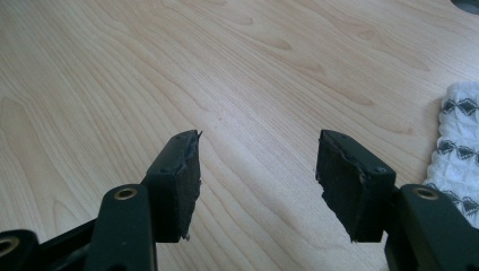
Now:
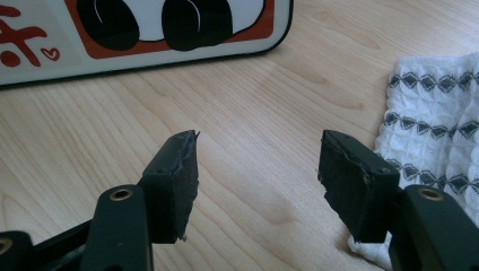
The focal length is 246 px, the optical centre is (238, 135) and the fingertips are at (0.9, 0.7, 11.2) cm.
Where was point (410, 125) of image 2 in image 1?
[468, 156]
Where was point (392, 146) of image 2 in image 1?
[448, 177]
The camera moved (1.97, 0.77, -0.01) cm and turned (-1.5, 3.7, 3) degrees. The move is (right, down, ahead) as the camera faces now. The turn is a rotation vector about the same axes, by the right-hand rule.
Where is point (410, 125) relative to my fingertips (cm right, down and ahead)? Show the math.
Match in image 1: (468, 156)
Lens distortion: small
Corrected for the turn = (468, 156) rotated by (1.5, -3.7, -3) degrees = (440, 138)
Disparity in x = 440 - 410 = 30 px
Pixels from centre = 440 - 238 = 202 px
Depth = (focal length * move right - pixels from centre * move ahead) / disparity = (246 * 1.97 - 202 * (-0.01)) / 30 = (484.62 - (-2.02)) / 30 = 486.64 / 30 = 16.2 cm
Right of the camera = (x - centre x) * depth / focal length = (410 - 238) * 16.2 / 246 = 11.3 cm
Down from the camera = (y - centre y) * depth / focal length = (125 - 135) * 16.2 / 246 = -0.7 cm
From the fingertips = (right, down, depth) - fingertips = (11.3, -0.7, 16.2) - (0.9, 0.7, 11.2) = (10.4, -1.4, 5.0) cm
Between the fingers? no
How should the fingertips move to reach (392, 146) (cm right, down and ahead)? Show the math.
Match in image 1: (448, 177)
Lens distortion: small
Corrected for the turn = (448, 177) rotated by (1.5, -3.7, -3) degrees = (423, 158)
Disparity in x = 423 - 392 = 31 px
Pixels from centre = 423 - 238 = 185 px
Depth = (focal length * move right - pixels from centre * move ahead) / disparity = (246 * 1.97 - 185 * (-0.01)) / 31 = (484.62 - (-1.85)) / 31 = 486.47 / 31 = 15.7 cm
Right of the camera = (x - centre x) * depth / focal length = (392 - 238) * 15.7 / 246 = 9.8 cm
Down from the camera = (y - centre y) * depth / focal length = (146 - 135) * 15.7 / 246 = 0.7 cm
From the fingertips = (right, down, depth) - fingertips = (9.8, 0.7, 15.7) - (0.9, 0.7, 11.2) = (8.9, 0.0, 4.5) cm
Between the fingers? no
